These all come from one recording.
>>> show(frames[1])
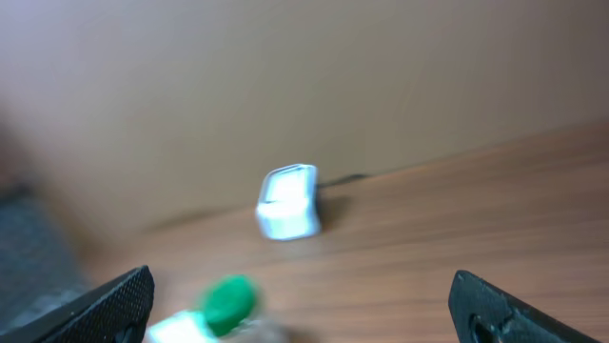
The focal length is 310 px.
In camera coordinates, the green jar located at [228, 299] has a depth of 12 inches.
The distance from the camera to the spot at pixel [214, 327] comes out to 11 inches.
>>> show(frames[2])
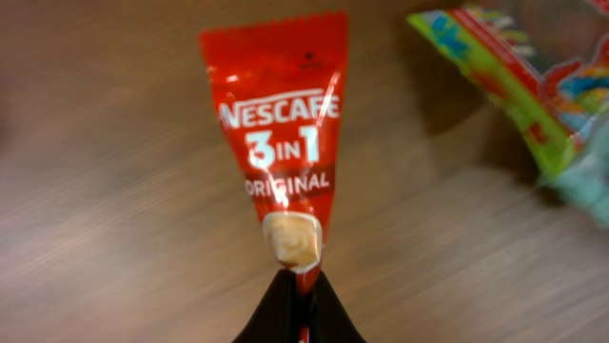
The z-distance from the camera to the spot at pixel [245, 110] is 3 inches.
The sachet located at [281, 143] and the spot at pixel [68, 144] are 8 inches apart.
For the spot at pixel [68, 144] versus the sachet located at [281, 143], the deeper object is the spot at pixel [68, 144].
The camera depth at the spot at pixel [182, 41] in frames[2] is 9 inches.
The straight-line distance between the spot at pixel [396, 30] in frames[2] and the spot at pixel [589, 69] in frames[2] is 5 inches.
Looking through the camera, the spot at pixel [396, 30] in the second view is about 9 inches away.
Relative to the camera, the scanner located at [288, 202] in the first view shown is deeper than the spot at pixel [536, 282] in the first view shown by 9 inches.
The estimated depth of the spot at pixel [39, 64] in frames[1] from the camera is 28 inches.
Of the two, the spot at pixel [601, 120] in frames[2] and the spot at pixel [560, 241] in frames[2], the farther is the spot at pixel [560, 241] in frames[2].
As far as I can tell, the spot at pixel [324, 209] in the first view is 23 inches from the camera.
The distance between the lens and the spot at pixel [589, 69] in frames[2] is 7 inches.
